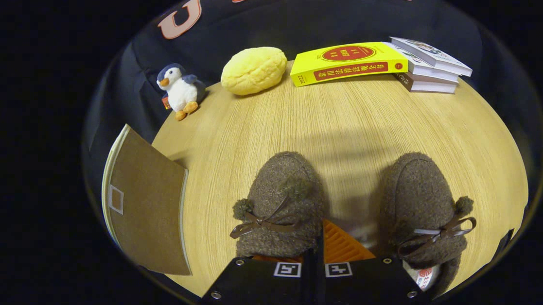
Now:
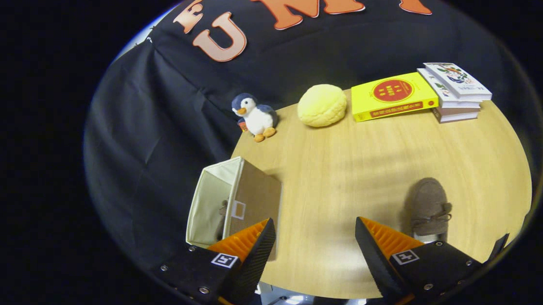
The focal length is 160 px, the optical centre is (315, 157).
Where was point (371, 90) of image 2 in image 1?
[320, 54]
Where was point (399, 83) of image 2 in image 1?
[358, 48]
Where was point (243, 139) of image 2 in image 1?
[169, 120]
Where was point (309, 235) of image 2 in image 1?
[218, 250]
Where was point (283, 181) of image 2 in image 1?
[188, 167]
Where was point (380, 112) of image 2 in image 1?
[329, 73]
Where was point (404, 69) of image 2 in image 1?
[367, 41]
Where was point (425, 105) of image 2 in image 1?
[390, 67]
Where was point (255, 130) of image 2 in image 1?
[175, 105]
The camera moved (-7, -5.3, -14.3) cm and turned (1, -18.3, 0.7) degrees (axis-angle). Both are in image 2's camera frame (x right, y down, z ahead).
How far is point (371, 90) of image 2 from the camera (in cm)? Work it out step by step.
In image 1: (320, 54)
Lens distortion: too large to triangulate
Estimated depth: about 47.1 cm
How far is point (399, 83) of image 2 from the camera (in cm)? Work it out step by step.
In image 1: (358, 48)
Lens distortion: too large to triangulate
Estimated depth: about 42.1 cm
